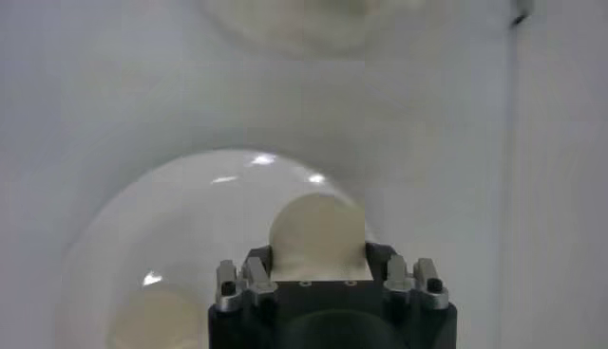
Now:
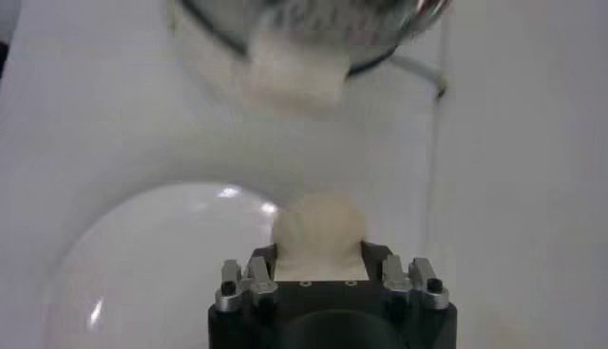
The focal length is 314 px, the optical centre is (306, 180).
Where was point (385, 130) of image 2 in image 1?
[451, 70]
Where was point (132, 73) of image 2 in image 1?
[130, 15]
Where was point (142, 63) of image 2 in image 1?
[141, 1]
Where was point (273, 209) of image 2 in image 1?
[320, 178]
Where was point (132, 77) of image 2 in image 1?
[131, 20]
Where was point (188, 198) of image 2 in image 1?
[214, 170]
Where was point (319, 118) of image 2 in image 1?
[369, 59]
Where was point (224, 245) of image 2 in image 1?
[262, 225]
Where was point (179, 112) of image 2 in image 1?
[193, 62]
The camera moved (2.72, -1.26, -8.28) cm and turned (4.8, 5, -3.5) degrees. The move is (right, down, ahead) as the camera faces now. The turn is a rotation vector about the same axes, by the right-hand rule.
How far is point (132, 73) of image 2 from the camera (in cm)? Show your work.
Same point in image 1: (130, 15)
Lens distortion: small
With the camera's turn undone = (130, 15) rotated by (-4.8, -5, 3.5) degrees = (110, 28)
Shift in y = 28 - 73 = -45 px
Pixels from centre = 28 - 180 = -152 px
Depth = (focal length * move down - pixels from centre * move ahead) / shift = (314 * (-1.26) - (-152) * (-8.28)) / (-45) = (-395.64 - 1258.56) / (-45) = -1654.2 / (-45) = 36.8 cm
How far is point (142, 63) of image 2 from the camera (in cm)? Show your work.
Same point in image 1: (141, 1)
Lens distortion: small
With the camera's turn undone = (141, 1) rotated by (-4.8, -5, 3.5) degrees = (124, 16)
Shift in y = 16 - 63 = -47 px
Pixels from centre = 16 - 180 = -164 px
Depth = (focal length * move down - pixels from centre * move ahead) / shift = (314 * (-1.26) - (-164) * (-8.28)) / (-47) = (-395.64 - 1357.92) / (-47) = -1753.56 / (-47) = 37.3 cm
